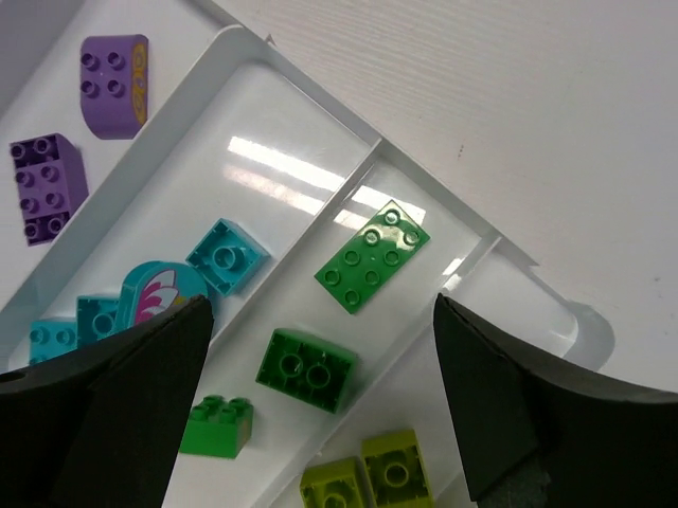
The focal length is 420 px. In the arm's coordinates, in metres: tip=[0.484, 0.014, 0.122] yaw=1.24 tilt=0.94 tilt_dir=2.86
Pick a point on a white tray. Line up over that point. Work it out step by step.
White tray: at (250, 145)
Where the gripper would land: (340, 297)
Gap right in the picture ≈ -0.056 m
Gap up in the picture ≈ 0.092 m
Picture right, in the arm's axes = (cos(yaw), sin(yaw)) = (cos(1.24), sin(1.24)) = (0.325, 0.946)
Picture up, in the arm's axes = (-sin(yaw), cos(yaw)) = (-0.946, 0.325)
Move = gap right * picture right + gap up * picture up = -0.056 * (0.325, 0.946) + 0.092 * (-0.946, 0.325) = (-0.105, -0.023) m
Target = tip + move = (0.484, 0.014) + (-0.105, -0.023) = (0.379, -0.009) m
Length of the move = sqrt((-0.105)^2 + (-0.023)^2) = 0.107 m
Lined up to begin with (within 0.02 m)? 0.107 >= 0.02, so no
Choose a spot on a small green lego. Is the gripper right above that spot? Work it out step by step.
Small green lego: at (217, 431)
Where the gripper would land: (340, 297)
Gap right in the picture ≈ -0.065 m
Gap up in the picture ≈ -0.072 m
Picture right, in the arm's axes = (cos(yaw), sin(yaw)) = (cos(1.24), sin(1.24)) = (0.325, 0.946)
Picture up, in the arm's axes = (-sin(yaw), cos(yaw)) = (-0.946, 0.325)
Move = gap right * picture right + gap up * picture up = -0.065 * (0.325, 0.946) + (-0.072) * (-0.946, 0.325) = (0.047, -0.085) m
Target = tip + move = (0.484, 0.014) + (0.047, -0.085) = (0.531, -0.071) m
Length of the move = sqrt(0.047^2 + (-0.085)^2) = 0.097 m
Lined up (within 0.02 m)? 0.097 >= 0.02, so no
